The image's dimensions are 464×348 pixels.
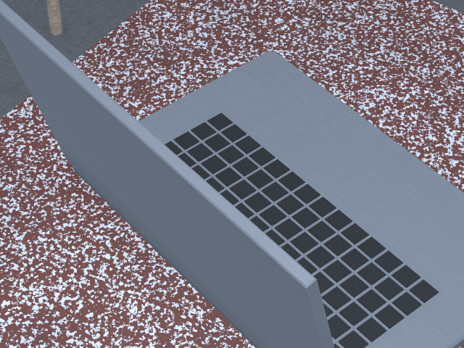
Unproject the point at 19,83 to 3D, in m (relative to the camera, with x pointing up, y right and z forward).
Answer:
(0.197, -0.464, 2.414)

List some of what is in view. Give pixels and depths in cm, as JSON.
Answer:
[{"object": "laptop", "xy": [284, 183], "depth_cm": 93.0}]

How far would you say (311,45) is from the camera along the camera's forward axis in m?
1.078

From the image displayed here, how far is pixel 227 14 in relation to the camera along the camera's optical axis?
1110mm

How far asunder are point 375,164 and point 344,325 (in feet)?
0.575

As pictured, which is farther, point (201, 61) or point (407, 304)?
point (201, 61)

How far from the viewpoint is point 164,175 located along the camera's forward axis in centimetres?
69.1

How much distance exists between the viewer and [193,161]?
947 mm

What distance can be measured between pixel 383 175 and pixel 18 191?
311 mm

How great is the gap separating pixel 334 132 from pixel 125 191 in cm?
22.9

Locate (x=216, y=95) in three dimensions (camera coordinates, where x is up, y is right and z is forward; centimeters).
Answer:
(7.2, -1.4, 100.8)

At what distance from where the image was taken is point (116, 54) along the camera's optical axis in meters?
1.066

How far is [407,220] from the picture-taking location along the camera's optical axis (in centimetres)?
90.4

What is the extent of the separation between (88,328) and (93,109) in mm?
195

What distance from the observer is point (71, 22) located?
8.419 feet

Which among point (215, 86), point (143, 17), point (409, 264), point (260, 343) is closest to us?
point (260, 343)

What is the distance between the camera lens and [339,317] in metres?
0.833

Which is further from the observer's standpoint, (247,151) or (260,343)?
(247,151)
